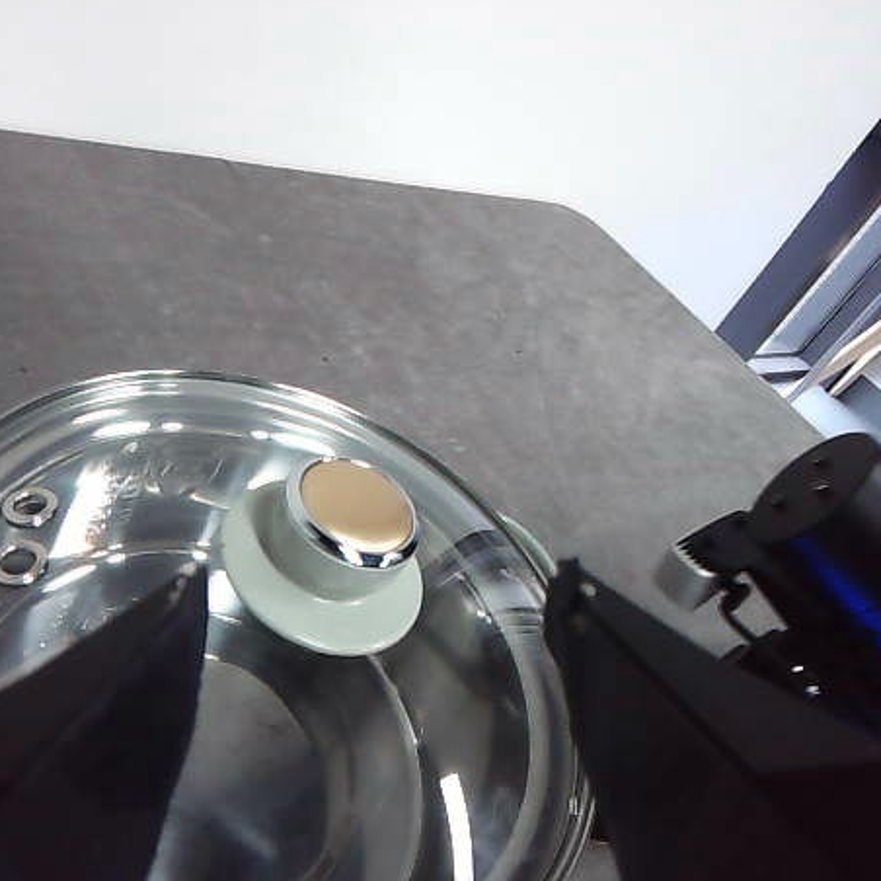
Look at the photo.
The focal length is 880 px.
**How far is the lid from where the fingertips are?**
The lid sits 284 mm from the gripper's fingertips.

